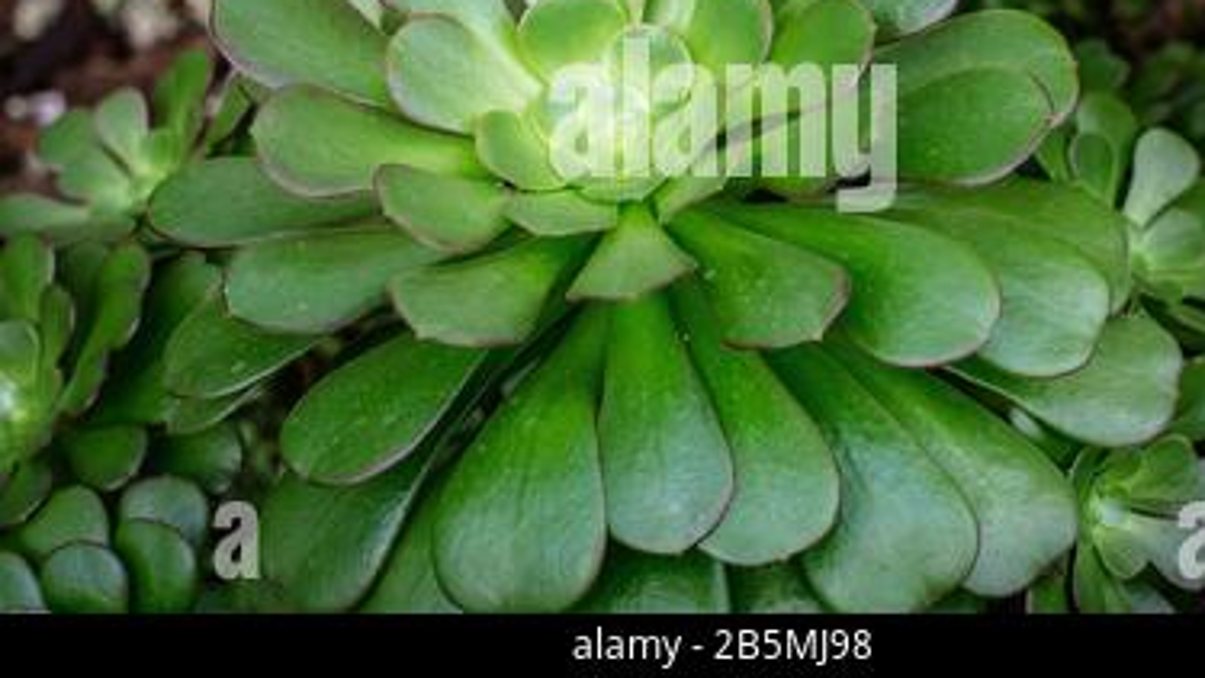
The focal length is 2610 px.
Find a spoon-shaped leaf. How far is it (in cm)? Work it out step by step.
Pixel: (531, 490)
Endpoints: (493, 608), (589, 316)
Size in the image = √((589 - 493)² + (608 - 316)²) = 307 px
Physical size ≈ 5.9 cm
Distance = focal length × physical size / size in the image = 2610 × 5.9 / 307 = 50.2 cm
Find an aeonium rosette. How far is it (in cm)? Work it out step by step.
Pixel: (663, 229)
Endpoints: (258, 114), (1174, 374)
Size in the image = √((1174 - 258)² + (374 - 114)²) = 952 px
Physical size ≈ 19.2 cm
Distance = focal length × physical size / size in the image = 2610 × 19.2 / 952 = 52.6 cm
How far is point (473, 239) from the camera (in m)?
0.51
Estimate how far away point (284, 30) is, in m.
0.54
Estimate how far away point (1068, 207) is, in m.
0.54
